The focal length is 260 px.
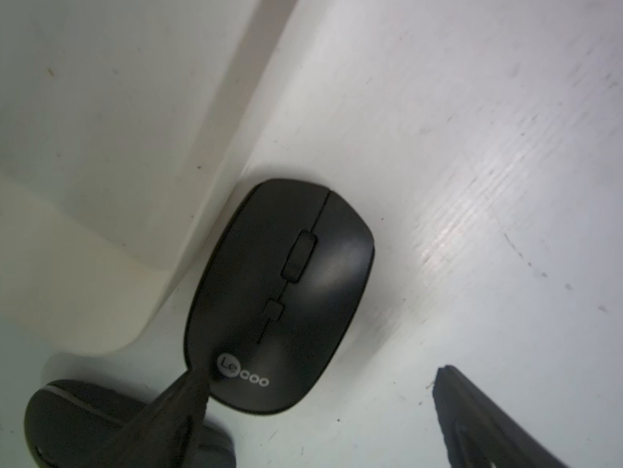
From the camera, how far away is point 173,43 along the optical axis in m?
0.10

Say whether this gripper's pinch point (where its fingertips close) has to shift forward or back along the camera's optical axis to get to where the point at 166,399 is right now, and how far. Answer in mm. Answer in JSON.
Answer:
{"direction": "back", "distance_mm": 17}

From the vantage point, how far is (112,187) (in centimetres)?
11.6

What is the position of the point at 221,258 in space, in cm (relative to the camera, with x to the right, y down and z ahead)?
(-3.4, 0.9, 10.2)

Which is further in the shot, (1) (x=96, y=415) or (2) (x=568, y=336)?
(1) (x=96, y=415)

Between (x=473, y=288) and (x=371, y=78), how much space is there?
0.09 m

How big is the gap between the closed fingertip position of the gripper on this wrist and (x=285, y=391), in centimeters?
2.1

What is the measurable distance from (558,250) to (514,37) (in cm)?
7.8

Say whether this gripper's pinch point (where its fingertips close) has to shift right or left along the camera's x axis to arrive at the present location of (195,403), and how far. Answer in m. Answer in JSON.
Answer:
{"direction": "left", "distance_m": 0.043}

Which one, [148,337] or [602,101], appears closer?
[602,101]

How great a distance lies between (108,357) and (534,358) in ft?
0.69

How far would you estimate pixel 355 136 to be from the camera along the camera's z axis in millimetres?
99

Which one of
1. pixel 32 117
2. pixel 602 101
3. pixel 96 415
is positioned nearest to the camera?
pixel 602 101

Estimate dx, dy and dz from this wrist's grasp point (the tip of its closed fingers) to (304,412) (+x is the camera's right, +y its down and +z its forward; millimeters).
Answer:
(-8, 36, 40)

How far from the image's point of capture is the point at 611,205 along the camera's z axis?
96mm

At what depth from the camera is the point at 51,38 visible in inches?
4.01

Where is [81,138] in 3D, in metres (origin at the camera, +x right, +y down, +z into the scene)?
(-0.094, -0.037, 0.111)

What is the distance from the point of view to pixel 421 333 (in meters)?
0.12

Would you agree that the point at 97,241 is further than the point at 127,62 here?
Yes

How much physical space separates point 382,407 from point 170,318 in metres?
0.11

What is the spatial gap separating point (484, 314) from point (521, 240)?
0.03 metres

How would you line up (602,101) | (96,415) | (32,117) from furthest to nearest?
(96,415)
(32,117)
(602,101)

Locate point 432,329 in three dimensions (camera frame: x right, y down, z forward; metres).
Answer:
(0.055, 0.040, 0.116)

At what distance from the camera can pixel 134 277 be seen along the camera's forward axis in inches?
5.02

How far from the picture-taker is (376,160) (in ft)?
0.33

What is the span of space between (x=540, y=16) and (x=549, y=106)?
0.090 ft

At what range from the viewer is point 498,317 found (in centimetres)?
11.3
